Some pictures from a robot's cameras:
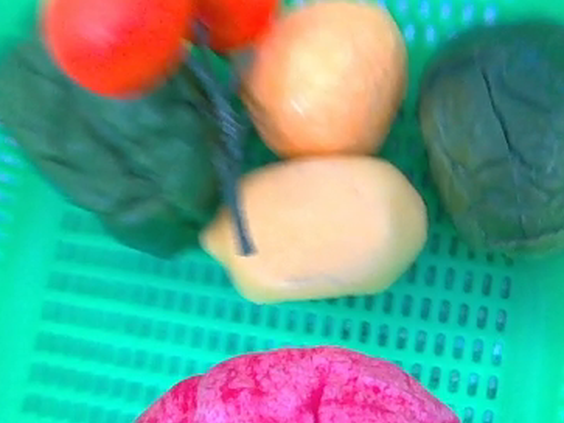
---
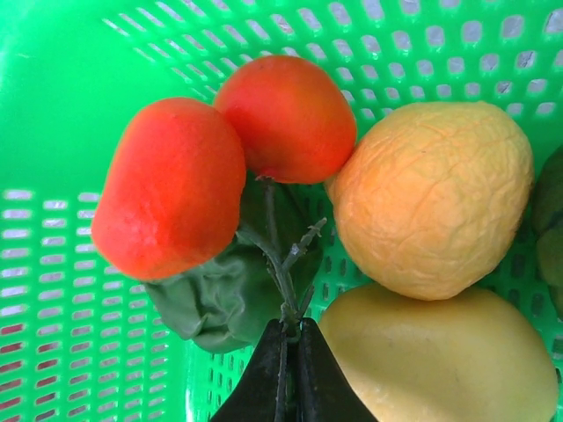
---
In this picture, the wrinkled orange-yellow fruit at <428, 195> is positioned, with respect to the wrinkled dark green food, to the right.
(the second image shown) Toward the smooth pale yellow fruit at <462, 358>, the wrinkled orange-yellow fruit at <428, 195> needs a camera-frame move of 9 mm right, 38 mm down and 2 mm forward.
